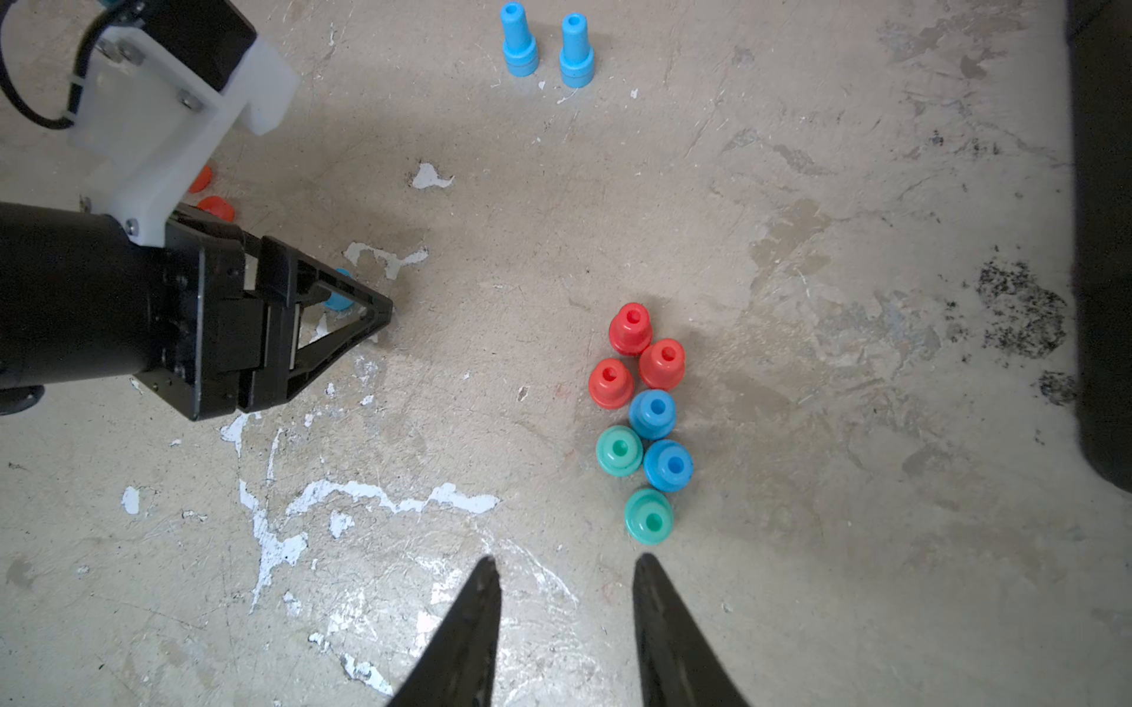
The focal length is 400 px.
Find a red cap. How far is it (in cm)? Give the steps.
Pixel: (631, 327)
Endpoints: (630, 303), (630, 355)
Size in the image = 355 - 303 = 52 px
Physical size ≈ 3.0 cm
Depth = focal length * physical size / size in the image = 400 * 3.0 / 52 = 23.1 cm
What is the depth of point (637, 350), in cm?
23.3
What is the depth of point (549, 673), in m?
0.207
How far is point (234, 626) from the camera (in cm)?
22.7
